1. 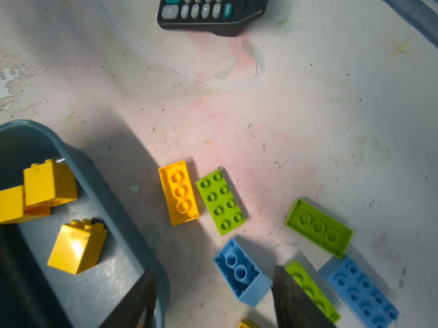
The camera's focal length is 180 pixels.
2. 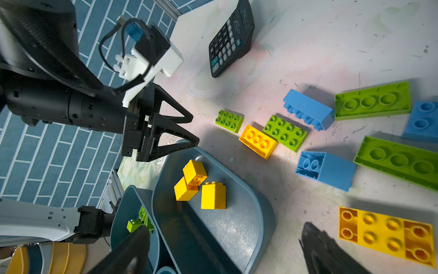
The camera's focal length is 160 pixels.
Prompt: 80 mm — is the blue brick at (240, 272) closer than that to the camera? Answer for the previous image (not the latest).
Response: No.

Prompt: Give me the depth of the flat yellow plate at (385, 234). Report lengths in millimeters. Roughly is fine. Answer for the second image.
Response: About 138 mm.

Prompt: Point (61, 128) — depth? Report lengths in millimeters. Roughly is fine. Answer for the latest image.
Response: It's about 603 mm away.

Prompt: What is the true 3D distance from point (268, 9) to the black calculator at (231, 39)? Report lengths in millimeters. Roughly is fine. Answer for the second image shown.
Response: Looks like 96 mm.

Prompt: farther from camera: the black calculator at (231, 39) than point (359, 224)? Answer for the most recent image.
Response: Yes.

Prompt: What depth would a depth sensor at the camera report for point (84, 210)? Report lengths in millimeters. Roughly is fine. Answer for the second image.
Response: The depth is 441 mm.

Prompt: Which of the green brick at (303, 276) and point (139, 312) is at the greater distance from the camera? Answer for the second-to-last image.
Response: It's the green brick at (303, 276).

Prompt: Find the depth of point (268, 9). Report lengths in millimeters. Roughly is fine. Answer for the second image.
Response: About 349 mm from the camera.

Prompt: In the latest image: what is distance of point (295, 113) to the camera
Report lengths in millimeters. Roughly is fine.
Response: Point (295, 113) sits about 220 mm away.

